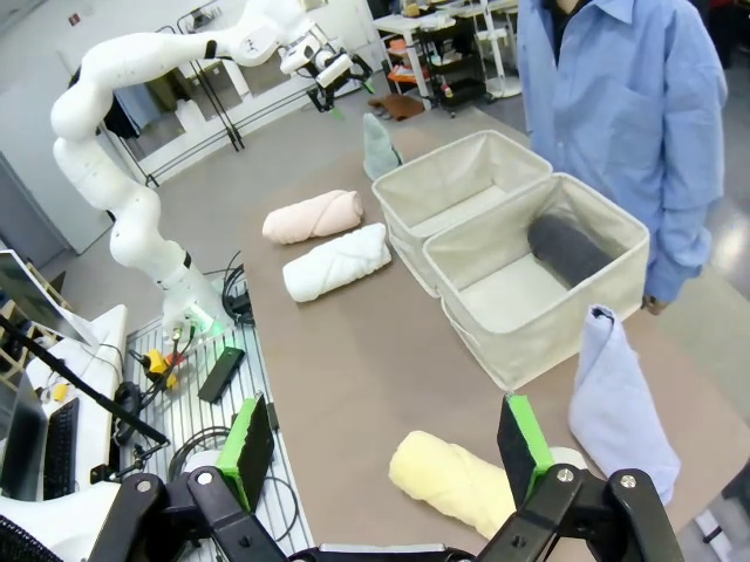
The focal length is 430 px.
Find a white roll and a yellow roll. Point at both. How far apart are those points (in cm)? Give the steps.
White roll: pixel (347, 258), depth ≈ 79.2 cm
Yellow roll: pixel (438, 473), depth ≈ 46.2 cm
Offset in the image plane ≈ 30.1 cm
Depth offset = 79.2 − 46.2 = 33.0 cm
Distance = √(offset in the image plane² + depth offset²) = √(30.1² + 33.0²) = 44.7 cm
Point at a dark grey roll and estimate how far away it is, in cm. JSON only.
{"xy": [560, 246], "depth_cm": 64.2}
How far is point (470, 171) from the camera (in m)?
0.848
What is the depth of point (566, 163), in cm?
68.0
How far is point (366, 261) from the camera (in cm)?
79.5
